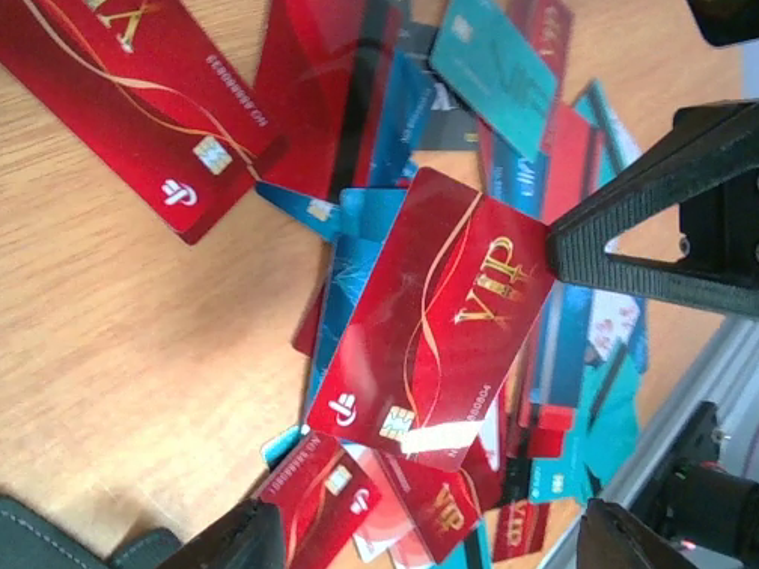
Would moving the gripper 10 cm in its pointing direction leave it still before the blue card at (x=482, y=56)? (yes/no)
Yes.
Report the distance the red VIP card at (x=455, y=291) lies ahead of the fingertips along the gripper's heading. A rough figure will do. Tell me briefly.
9 cm along the approach axis.
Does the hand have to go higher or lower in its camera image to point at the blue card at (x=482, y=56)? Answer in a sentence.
It's up.
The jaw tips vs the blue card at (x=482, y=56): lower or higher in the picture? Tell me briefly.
The jaw tips are lower in the picture.
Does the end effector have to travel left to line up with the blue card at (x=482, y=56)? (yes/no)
No.
